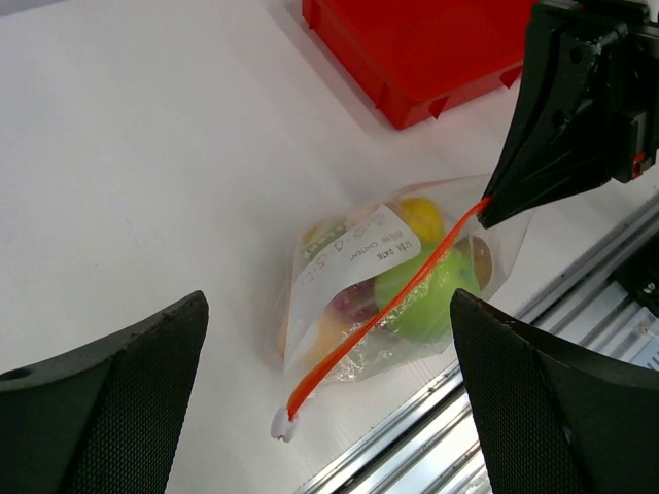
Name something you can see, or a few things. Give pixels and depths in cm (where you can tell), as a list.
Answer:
- orange-red zipper (403,292)
- bag (350,257): 29.9 cm
- white slider (282,424)

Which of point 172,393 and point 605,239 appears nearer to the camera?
point 172,393

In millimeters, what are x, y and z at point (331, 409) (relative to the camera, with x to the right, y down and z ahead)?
(-2, 153, 385)

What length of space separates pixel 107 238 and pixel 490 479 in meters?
0.425

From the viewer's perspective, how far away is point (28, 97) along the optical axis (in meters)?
0.479

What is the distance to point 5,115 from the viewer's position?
46.4cm

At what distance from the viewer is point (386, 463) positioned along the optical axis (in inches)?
14.67

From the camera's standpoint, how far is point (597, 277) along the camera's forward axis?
492 millimetres

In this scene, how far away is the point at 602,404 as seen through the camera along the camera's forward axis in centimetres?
6.6

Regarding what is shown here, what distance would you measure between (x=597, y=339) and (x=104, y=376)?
51.9 centimetres

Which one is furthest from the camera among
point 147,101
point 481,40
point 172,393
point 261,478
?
point 481,40

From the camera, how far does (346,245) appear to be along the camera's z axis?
1.006ft

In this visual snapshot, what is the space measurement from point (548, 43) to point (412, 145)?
32.0cm

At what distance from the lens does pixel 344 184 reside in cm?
49.4

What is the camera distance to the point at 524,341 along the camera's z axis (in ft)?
0.312

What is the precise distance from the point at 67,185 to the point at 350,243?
1.116 feet

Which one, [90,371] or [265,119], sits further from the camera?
[265,119]

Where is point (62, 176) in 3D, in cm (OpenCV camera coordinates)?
(-30.1, -8.2, 44.3)
